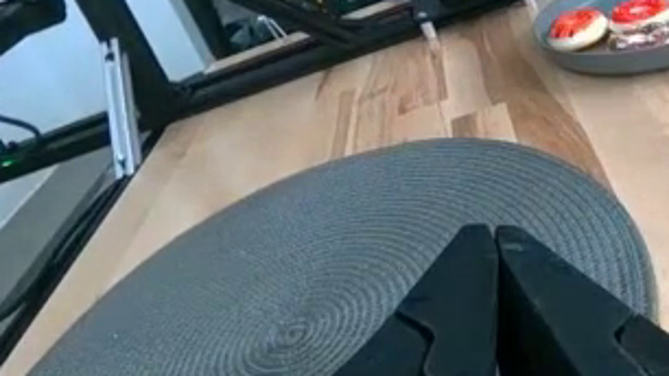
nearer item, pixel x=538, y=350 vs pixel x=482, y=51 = pixel x=538, y=350
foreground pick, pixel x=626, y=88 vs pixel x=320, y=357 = pixel x=320, y=357
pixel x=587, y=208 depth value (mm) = 368
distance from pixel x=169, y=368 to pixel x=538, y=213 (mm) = 217
